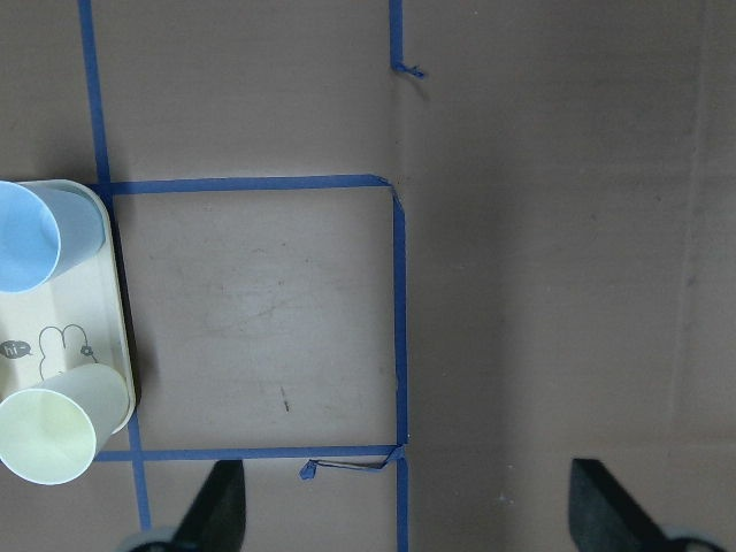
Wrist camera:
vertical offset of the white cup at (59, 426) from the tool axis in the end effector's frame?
10 centimetres down.

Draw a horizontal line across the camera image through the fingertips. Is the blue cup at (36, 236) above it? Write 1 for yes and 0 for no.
1.

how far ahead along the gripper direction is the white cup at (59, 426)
Approx. 28 centimetres.

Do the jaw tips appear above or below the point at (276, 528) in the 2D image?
Above.

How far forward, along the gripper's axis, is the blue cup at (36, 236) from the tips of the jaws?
Approx. 28 centimetres.

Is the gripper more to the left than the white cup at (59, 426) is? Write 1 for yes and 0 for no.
0

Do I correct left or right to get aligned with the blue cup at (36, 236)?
Left.

